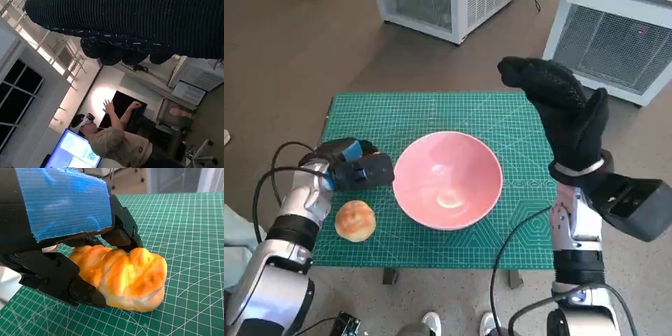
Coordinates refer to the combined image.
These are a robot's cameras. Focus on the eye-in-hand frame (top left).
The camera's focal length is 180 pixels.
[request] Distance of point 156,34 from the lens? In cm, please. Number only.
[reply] 6.9
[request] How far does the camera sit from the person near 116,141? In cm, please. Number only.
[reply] 134.6
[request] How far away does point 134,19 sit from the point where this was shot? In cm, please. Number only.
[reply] 7.0
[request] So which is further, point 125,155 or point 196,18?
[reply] point 125,155
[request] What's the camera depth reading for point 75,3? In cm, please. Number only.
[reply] 7.7
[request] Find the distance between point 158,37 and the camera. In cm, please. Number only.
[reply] 6.9
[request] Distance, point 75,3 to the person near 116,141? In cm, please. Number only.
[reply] 135.1
